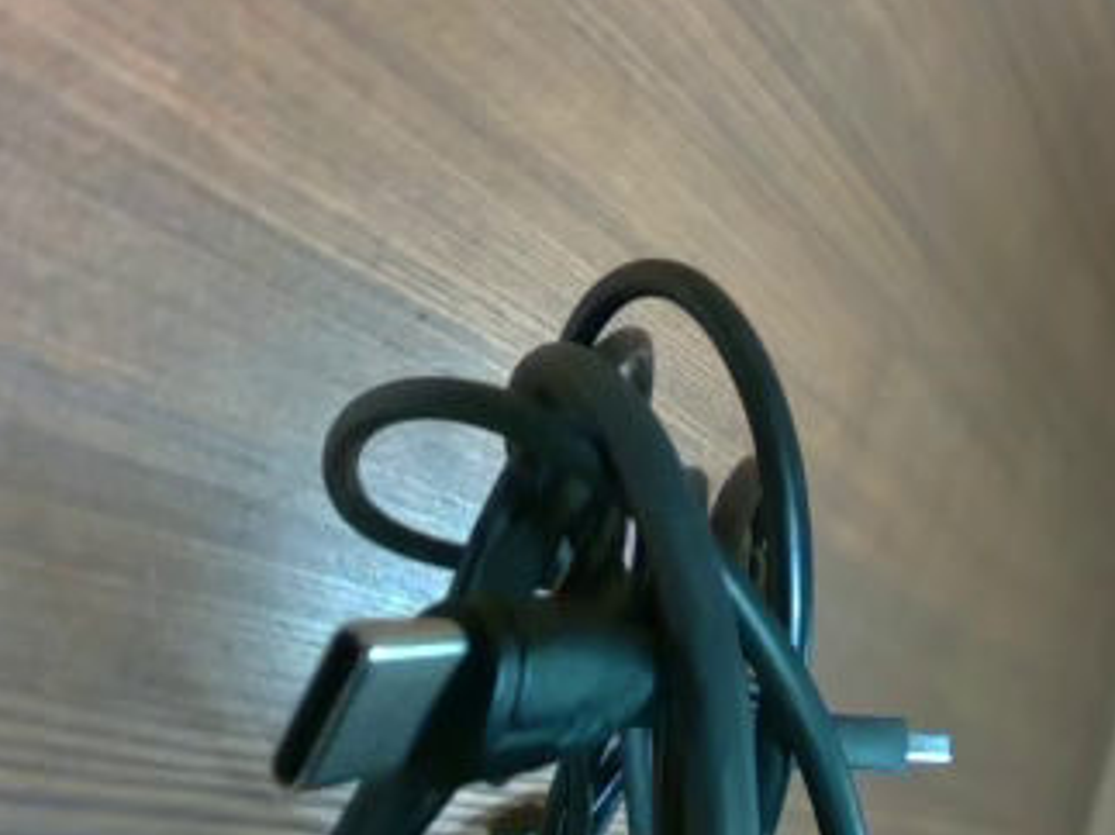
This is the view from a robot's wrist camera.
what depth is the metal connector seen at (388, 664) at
85 mm.
